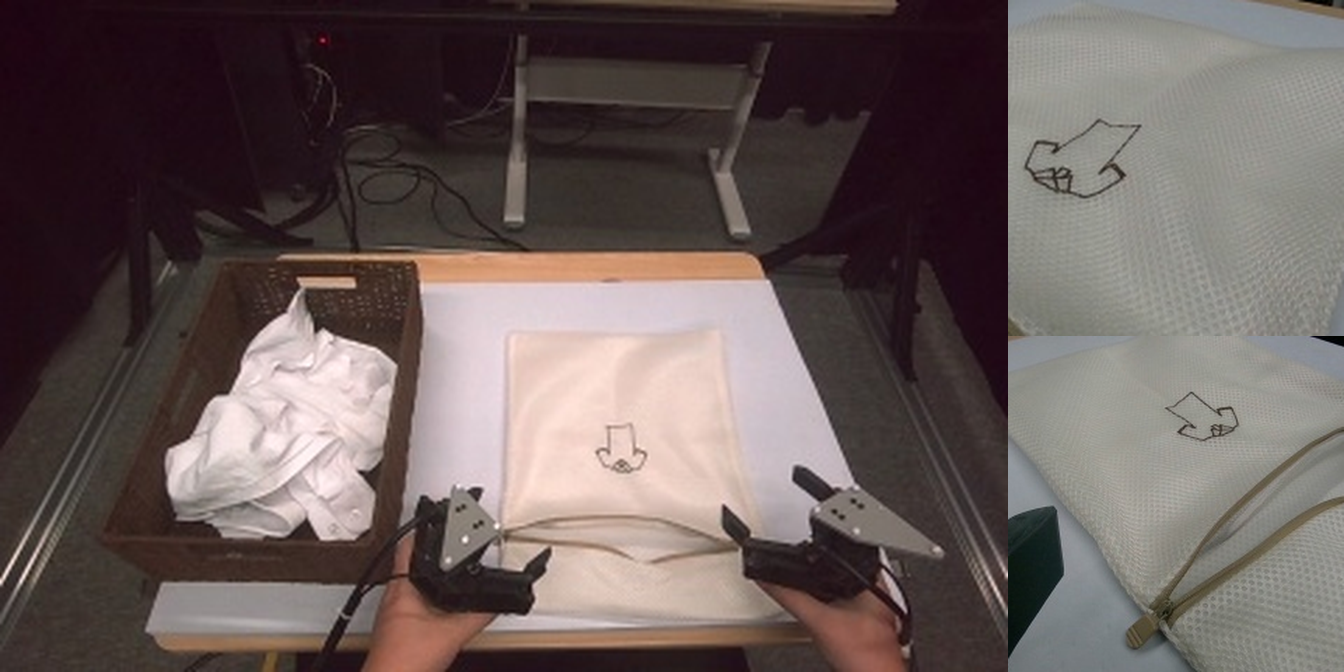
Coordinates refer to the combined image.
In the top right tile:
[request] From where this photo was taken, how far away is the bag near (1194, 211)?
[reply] 21.9 centimeters.
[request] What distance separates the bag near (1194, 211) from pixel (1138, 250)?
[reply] 3.3 centimeters.
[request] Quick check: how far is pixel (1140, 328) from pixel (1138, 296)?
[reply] 1.5 centimeters.
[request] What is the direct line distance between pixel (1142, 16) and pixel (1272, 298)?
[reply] 27.8 centimeters.
